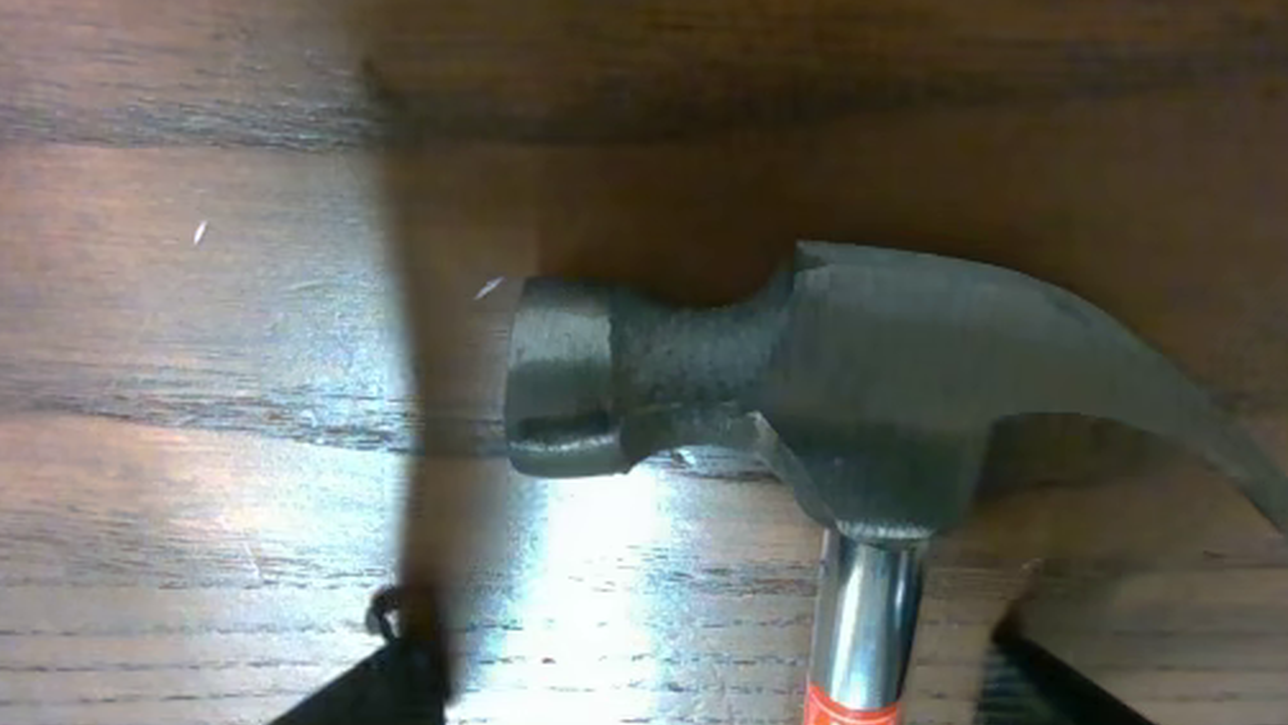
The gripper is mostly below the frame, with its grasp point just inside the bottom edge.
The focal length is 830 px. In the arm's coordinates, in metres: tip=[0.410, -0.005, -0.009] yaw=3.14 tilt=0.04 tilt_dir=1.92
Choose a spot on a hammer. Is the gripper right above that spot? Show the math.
Hammer: pixel (866, 390)
Spot straight below the gripper: (702, 684)
Offset right in the picture ≈ 0.013 m
Offset up in the picture ≈ 0.045 m
Picture right, in the arm's axes = (cos(yaw), sin(yaw)) = (cos(3.14), sin(3.14)) = (-1.000, 0.002)
Picture up, in the arm's axes = (-sin(yaw), cos(yaw)) = (-0.002, -1.000)
Move = offset right × picture right + offset up × picture up = 0.013 × (-1.000, 0.002) + 0.045 × (-0.002, -1.000) = (-0.013, -0.045) m
Target = tip + move = (0.410, -0.005) + (-0.013, -0.045) = (0.397, -0.050) m
Distance to move = √((-0.013)² + (-0.045)²) = 0.047 m
Lined up (within 0.02 m)? 0.047 ≥ 0.02, so no
